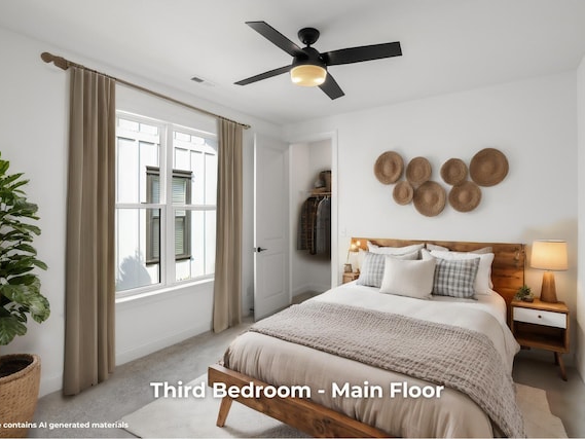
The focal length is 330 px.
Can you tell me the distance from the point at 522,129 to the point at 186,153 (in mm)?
3439

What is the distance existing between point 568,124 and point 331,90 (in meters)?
2.22

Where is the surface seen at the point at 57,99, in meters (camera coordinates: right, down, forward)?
(-1.80, -0.92, 2.58)

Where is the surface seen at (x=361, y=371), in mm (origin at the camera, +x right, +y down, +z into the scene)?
(354, 781, 1710)

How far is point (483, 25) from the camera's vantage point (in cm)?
226

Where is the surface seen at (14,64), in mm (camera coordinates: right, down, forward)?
(-1963, -1098, 2394)

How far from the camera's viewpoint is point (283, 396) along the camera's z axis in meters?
1.86

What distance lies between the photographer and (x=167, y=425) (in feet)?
7.10

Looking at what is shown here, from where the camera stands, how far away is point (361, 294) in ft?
9.86

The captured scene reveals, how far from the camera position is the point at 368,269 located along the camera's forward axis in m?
3.38

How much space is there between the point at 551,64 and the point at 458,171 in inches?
45.7

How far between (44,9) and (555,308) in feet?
14.2

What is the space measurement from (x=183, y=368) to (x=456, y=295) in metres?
2.49

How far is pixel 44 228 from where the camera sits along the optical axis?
2.52 meters

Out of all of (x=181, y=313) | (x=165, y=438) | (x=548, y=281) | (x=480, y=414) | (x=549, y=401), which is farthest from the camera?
(x=181, y=313)

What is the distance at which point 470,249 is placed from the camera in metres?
3.42

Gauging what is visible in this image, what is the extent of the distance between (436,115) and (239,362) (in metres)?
3.22

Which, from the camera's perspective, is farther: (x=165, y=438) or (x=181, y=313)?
(x=181, y=313)

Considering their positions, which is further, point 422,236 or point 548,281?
point 422,236

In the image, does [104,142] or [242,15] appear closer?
[242,15]

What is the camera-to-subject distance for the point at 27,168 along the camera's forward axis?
2436mm

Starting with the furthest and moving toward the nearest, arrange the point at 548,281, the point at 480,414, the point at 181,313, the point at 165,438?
the point at 181,313 → the point at 548,281 → the point at 165,438 → the point at 480,414

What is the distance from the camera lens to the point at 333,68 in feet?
9.71
